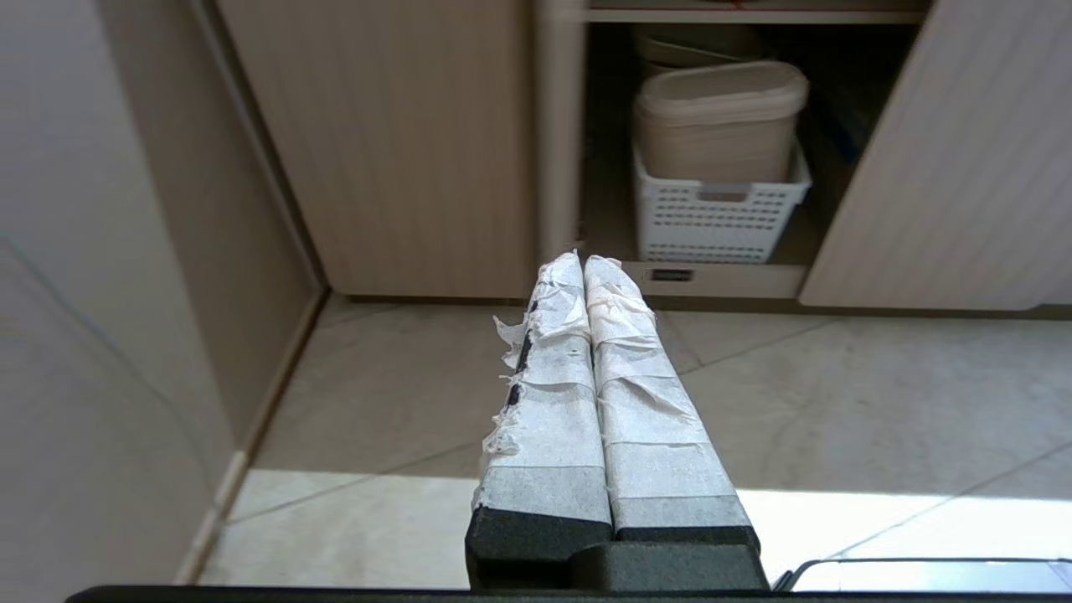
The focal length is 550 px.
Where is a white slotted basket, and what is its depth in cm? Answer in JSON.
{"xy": [708, 223], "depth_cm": 88.7}
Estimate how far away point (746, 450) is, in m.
0.817
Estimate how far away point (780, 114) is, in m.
0.768
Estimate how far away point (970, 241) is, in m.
0.840
